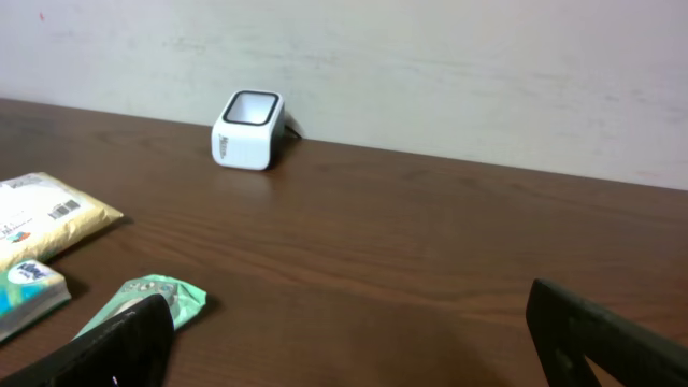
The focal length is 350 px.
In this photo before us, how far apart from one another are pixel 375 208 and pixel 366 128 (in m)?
0.20

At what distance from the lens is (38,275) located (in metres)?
0.28

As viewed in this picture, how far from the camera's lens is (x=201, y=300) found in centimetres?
28.2

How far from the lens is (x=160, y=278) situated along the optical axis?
0.920 feet

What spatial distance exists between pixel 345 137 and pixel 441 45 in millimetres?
210

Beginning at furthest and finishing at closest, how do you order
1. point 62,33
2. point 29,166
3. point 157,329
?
1. point 62,33
2. point 29,166
3. point 157,329

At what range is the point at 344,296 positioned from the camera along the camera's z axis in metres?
0.32

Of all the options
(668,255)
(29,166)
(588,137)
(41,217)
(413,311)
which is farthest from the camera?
(588,137)

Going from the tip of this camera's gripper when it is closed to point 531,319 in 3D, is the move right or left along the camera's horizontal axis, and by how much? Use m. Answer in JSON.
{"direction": "right", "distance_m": 0.049}

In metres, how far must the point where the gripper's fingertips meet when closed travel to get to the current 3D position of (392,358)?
0.20

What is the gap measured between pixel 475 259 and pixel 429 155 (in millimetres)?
264

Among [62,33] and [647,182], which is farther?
[62,33]

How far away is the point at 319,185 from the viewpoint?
491 millimetres

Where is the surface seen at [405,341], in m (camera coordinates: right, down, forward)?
(0.053, 0.121, 0.283)

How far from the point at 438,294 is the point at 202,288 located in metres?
0.22

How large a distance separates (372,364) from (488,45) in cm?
45.9

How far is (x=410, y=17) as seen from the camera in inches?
19.91

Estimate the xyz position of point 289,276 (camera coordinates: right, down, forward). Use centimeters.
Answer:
(-4.9, 8.2, 33.7)

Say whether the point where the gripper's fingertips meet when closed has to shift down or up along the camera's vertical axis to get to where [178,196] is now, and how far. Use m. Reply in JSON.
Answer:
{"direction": "up", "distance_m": 0.030}

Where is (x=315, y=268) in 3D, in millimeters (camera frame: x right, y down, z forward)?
(-25, 76, 350)

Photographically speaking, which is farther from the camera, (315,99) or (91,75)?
(91,75)

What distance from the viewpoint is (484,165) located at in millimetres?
579

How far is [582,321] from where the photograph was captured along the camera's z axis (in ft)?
0.24

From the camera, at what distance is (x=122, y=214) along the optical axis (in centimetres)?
37.8

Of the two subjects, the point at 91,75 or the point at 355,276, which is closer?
the point at 355,276

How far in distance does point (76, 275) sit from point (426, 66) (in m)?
0.51

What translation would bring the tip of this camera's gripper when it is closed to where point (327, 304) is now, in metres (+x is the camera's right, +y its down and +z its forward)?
(-0.012, 0.065, 0.215)
